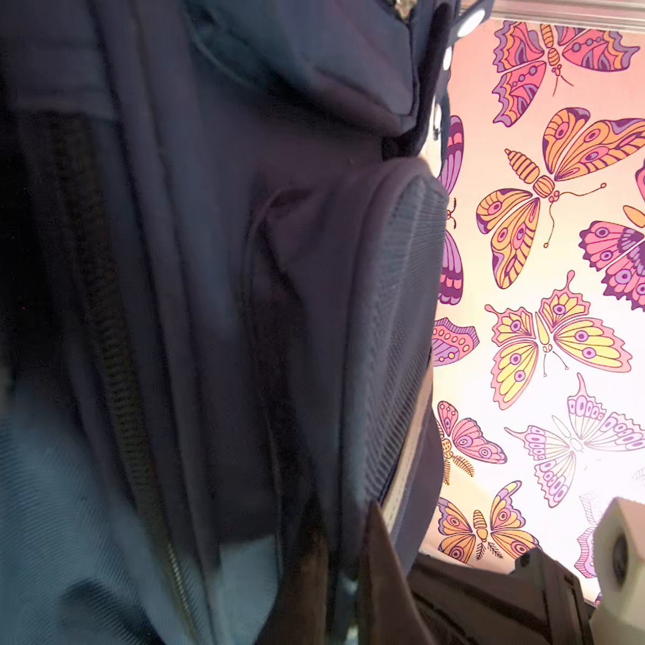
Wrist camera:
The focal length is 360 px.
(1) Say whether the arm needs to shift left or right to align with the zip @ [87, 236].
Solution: Left.
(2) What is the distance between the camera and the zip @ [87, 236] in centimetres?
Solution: 5.5cm.
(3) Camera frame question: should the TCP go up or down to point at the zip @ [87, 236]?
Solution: Up.
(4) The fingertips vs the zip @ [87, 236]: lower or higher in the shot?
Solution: Lower.
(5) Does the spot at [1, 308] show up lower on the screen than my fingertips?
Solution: No.
